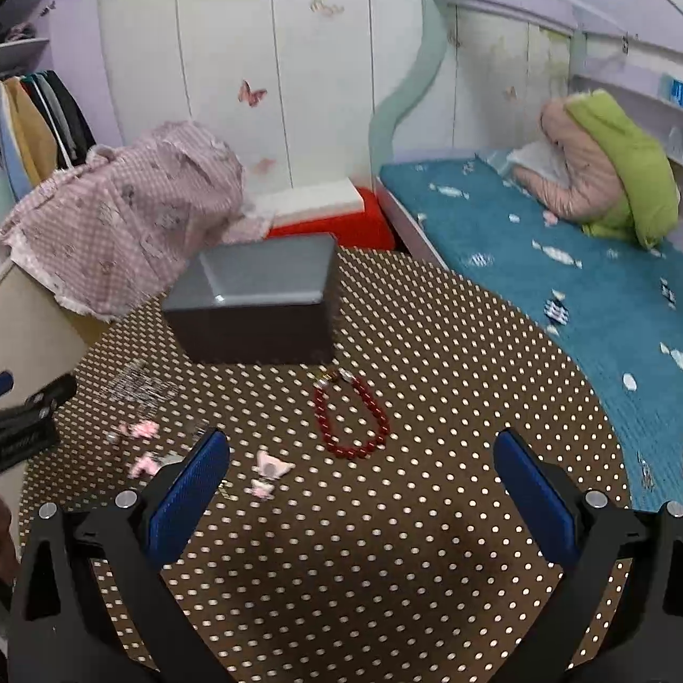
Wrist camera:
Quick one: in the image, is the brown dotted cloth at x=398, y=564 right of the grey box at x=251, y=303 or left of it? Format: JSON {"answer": "right"}
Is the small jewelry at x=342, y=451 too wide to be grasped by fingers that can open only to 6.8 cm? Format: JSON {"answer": false}
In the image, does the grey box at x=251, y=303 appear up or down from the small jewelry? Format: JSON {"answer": "up"}
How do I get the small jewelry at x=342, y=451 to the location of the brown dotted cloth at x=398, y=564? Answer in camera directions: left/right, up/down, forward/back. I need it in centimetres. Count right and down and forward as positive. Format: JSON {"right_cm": 3.5, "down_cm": 5.7, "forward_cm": -5.3}
